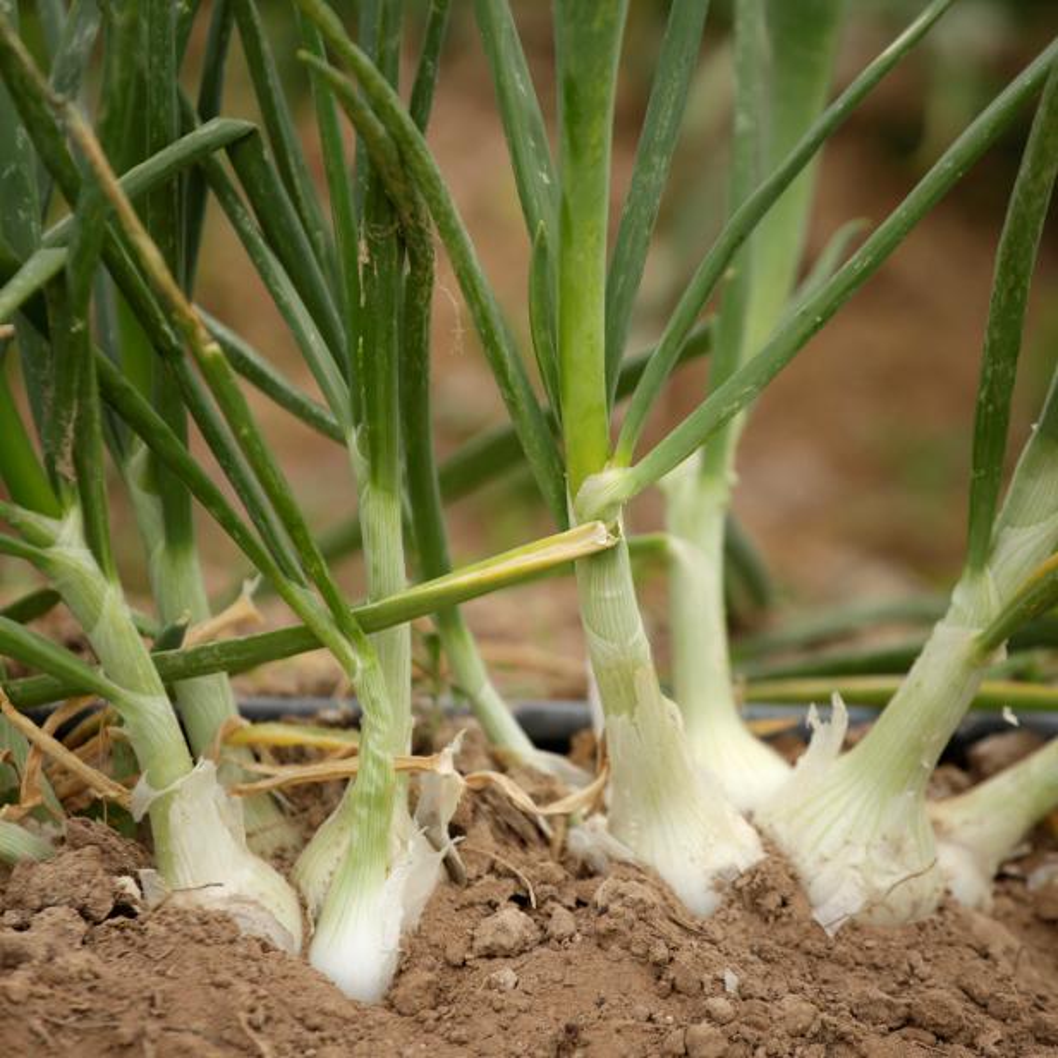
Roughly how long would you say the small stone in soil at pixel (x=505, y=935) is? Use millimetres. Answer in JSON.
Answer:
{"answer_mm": 21}
